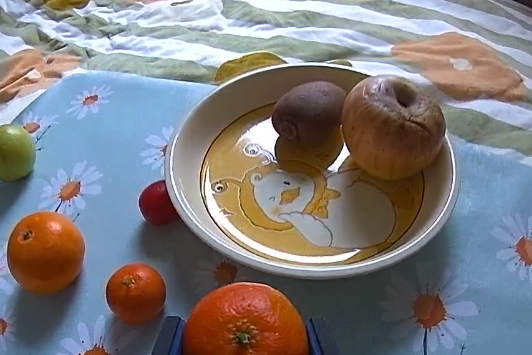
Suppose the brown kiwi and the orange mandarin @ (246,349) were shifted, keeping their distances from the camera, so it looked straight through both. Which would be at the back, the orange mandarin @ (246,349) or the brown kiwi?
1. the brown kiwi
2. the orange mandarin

1

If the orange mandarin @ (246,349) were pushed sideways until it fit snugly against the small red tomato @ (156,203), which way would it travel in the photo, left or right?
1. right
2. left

2

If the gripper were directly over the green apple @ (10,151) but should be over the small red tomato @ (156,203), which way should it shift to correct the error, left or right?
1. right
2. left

1

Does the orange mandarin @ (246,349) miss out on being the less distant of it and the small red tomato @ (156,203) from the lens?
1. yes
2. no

2

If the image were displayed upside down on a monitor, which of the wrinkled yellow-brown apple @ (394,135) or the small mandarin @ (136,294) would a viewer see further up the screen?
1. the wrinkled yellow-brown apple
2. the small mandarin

2

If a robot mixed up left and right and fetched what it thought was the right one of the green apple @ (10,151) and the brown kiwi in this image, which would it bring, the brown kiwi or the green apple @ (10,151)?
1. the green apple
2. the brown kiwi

1

